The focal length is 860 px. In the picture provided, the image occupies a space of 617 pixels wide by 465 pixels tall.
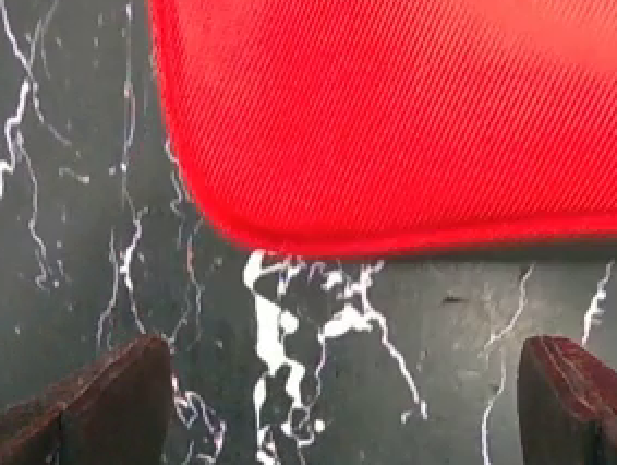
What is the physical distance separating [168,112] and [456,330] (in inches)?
5.56

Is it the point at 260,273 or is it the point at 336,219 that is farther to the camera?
the point at 260,273

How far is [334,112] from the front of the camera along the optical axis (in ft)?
0.723

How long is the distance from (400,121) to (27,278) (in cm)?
21.3

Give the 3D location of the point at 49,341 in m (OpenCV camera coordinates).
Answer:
(-0.108, 0.046, 0.371)

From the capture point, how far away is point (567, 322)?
303 millimetres

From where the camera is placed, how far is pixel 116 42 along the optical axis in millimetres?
337

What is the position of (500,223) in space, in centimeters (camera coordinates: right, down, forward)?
(4.8, -0.2, 21.3)

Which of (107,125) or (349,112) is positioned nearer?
(349,112)

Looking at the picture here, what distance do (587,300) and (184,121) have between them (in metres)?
0.158

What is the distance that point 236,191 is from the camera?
0.762 feet

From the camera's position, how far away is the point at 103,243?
35.4cm

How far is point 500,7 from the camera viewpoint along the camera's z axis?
20.4 cm

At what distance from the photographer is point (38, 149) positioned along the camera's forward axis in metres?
0.356

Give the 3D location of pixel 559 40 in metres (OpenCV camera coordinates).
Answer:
(0.060, -0.046, 0.201)

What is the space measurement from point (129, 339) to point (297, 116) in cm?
16.9

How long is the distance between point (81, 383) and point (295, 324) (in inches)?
8.65

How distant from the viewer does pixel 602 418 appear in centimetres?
9.7

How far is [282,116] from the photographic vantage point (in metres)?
0.225

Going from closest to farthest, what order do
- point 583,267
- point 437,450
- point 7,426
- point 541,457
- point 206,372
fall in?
point 7,426 → point 541,457 → point 583,267 → point 437,450 → point 206,372

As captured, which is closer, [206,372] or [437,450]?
[437,450]

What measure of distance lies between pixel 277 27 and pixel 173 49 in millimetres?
29

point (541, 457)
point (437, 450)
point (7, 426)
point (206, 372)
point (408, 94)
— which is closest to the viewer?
point (7, 426)
